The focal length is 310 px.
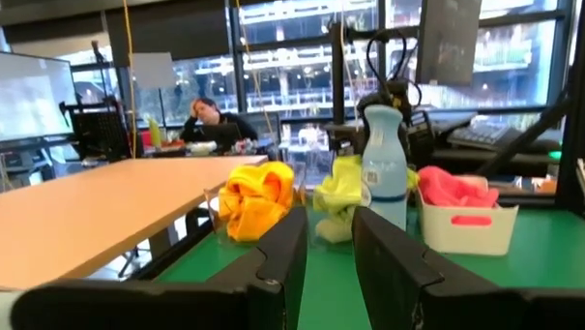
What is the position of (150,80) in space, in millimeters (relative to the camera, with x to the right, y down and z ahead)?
(-1573, -930, 3461)

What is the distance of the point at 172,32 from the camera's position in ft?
11.94

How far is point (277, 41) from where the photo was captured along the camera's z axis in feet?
11.39

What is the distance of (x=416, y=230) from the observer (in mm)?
585

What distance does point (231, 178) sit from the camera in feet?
2.00

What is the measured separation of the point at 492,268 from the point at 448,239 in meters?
0.07

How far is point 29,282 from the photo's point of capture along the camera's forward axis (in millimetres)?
457

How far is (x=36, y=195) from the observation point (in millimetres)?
953

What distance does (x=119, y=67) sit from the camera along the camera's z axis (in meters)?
3.83

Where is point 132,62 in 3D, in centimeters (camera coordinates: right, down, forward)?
(-170.3, -109.3, 333.4)

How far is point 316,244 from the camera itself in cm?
56.3

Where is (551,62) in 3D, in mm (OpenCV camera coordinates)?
(2440, -965, 2925)

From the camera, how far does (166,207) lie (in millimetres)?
760

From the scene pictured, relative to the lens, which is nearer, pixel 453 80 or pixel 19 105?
pixel 453 80

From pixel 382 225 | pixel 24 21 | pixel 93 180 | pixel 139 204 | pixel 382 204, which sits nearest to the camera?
pixel 382 225

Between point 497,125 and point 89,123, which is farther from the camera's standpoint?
point 89,123

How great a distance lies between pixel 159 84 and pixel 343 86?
2.88m

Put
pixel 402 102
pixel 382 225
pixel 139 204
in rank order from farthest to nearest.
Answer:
pixel 139 204, pixel 402 102, pixel 382 225

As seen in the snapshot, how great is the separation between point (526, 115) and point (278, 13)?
9.006 ft

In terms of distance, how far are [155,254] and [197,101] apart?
2347 mm

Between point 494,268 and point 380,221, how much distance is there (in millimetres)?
472

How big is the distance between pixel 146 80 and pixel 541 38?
398.5cm

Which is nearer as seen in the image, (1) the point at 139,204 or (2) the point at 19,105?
(1) the point at 139,204
